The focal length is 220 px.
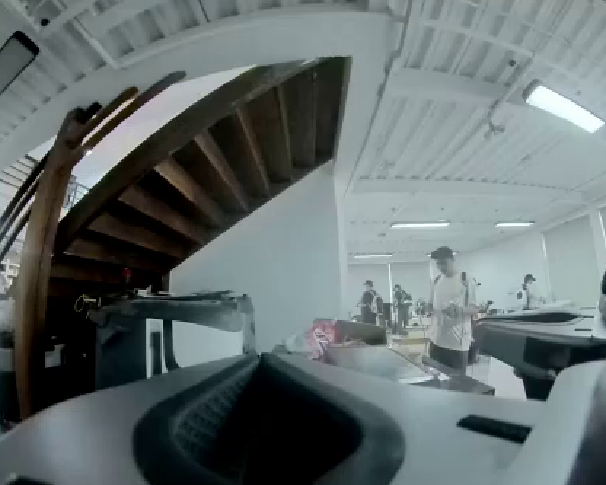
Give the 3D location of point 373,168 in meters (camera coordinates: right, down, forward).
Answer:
(1.008, -1.034, 3.030)

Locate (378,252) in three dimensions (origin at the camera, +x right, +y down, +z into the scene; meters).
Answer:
(1.780, 0.238, 5.229)

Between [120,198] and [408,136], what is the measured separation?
2862 mm

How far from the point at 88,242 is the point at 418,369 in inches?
84.02

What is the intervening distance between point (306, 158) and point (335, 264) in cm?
116.4

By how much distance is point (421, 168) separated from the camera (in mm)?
3050

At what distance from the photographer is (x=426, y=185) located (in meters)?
3.365

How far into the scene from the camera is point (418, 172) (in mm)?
3161

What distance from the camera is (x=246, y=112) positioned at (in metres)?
1.318

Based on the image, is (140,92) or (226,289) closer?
(140,92)

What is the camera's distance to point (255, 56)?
107.1 centimetres

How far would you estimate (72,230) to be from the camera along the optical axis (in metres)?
0.924

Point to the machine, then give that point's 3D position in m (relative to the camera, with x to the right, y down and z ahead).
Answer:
(166, 316), at (-0.567, 0.321, 0.792)

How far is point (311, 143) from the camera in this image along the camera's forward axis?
2.041 metres

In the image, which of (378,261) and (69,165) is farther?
(378,261)

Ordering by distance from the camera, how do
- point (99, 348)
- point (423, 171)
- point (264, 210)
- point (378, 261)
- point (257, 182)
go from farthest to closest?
1. point (378, 261)
2. point (423, 171)
3. point (264, 210)
4. point (257, 182)
5. point (99, 348)

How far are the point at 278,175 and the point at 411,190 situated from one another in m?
2.219

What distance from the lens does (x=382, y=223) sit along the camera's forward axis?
15.690 ft
